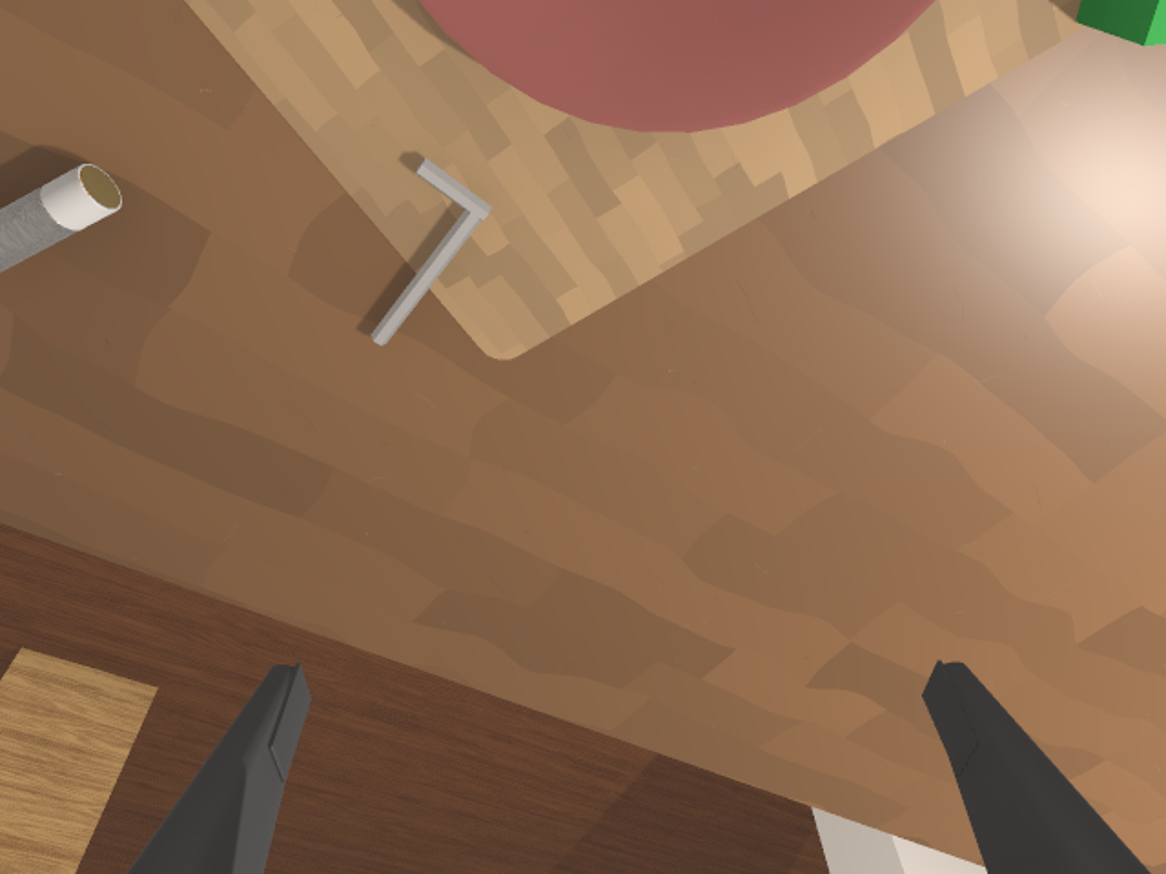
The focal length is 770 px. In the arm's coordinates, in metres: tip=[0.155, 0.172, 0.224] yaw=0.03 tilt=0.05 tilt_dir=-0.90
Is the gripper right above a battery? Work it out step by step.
Battery: at (55, 212)
Going straight down, the gripper lands at: (575, 209)
Gap right in the picture ~ -0.189 m
Gap up in the picture ~ 0.008 m
Picture right, in the arm's axes = (cos(yaw), sin(yaw)) = (cos(0.03), sin(0.03)) = (1.000, 0.030)
Picture up, in the arm's axes = (-sin(yaw), cos(yaw)) = (-0.030, 1.000)
Move = gap right * picture right + gap up * picture up = -0.189 * (1.000, 0.030) + 0.008 * (-0.030, 1.000) = (-0.189, 0.002) m
Target = tip + move = (0.155, 0.172) + (-0.189, 0.002) = (-0.034, 0.174) m
Length of the move = sqrt((-0.189)**2 + 0.002**2) = 0.189 m
Lined up (within 0.02 m)? 0.189 >= 0.02, so no
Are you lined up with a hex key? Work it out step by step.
Hex key: at (441, 252)
Going straight down, the gripper lands at: (575, 209)
Gap right in the picture ~ -0.053 m
Gap up in the picture ~ -0.014 m
Picture right, in the arm's axes = (cos(yaw), sin(yaw)) = (cos(0.03), sin(0.03)) = (1.000, 0.030)
Picture up, in the arm's axes = (-sin(yaw), cos(yaw)) = (-0.030, 1.000)
Move = gap right * picture right + gap up * picture up = -0.053 * (1.000, 0.030) + (-0.014) * (-0.030, 1.000) = (-0.053, -0.016) m
Target = tip + move = (0.155, 0.172) + (-0.053, -0.016) = (0.102, 0.156) m
Length of the move = sqrt((-0.053)**2 + (-0.016)**2) = 0.055 m
Lined up (within 0.02 m)? 0.055 >= 0.02, so no
